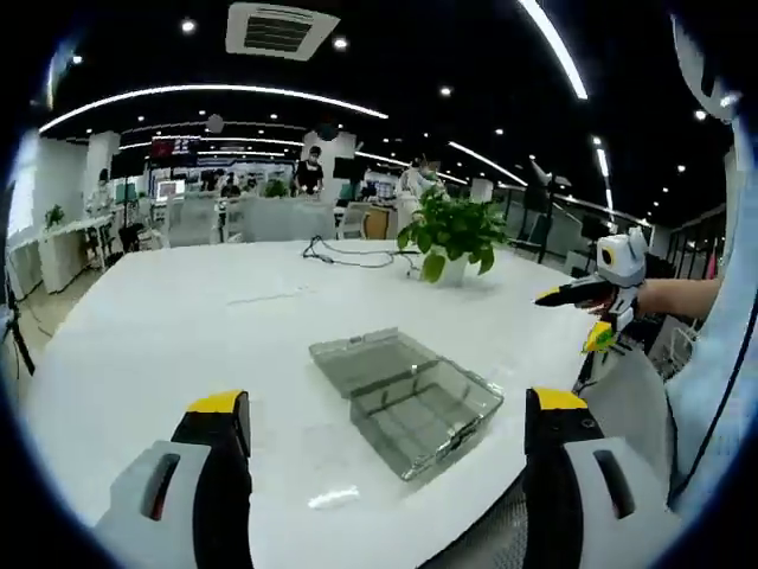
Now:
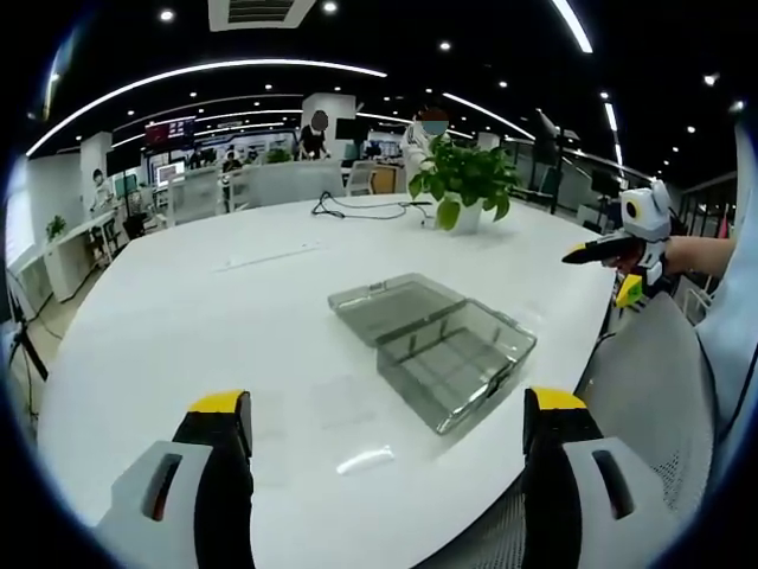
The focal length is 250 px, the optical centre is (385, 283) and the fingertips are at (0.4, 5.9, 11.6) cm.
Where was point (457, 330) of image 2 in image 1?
[429, 385]
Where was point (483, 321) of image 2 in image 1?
[454, 379]
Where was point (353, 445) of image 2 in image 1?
[325, 485]
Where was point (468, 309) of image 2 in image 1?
[440, 368]
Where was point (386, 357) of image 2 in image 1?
[359, 409]
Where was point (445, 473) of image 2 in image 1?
[409, 514]
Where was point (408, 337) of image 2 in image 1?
[381, 391]
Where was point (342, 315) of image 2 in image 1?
[322, 366]
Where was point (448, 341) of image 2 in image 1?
[420, 396]
